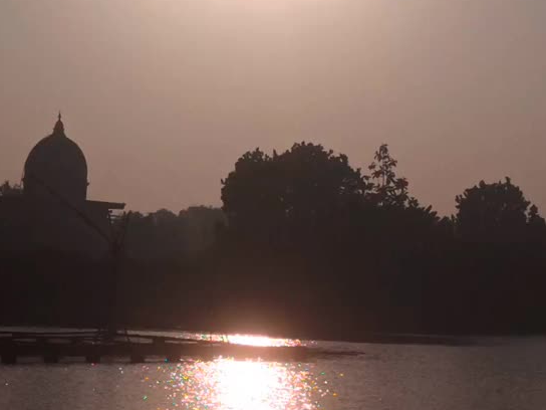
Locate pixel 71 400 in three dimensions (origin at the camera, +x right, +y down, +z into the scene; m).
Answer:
(-6.33, 6.13, 39.65)

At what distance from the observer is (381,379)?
52457 mm

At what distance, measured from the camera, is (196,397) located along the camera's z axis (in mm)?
41971

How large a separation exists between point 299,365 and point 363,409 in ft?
63.9

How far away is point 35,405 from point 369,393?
43.7ft

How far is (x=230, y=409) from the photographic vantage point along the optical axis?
38.5 meters

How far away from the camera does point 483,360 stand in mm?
69080

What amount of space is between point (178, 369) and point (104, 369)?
3.22m

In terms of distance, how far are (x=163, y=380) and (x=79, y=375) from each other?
152 inches

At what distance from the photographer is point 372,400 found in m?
43.2

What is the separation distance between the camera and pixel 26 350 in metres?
57.4

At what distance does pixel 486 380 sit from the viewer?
179ft

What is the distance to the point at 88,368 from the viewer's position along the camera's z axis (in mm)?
55412

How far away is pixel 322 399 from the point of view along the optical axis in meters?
42.7

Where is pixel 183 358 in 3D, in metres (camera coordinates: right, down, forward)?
(-4.50, 7.65, 63.17)

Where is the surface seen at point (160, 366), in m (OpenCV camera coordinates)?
(-5.15, 7.34, 57.56)

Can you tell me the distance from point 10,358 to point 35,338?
30.6ft
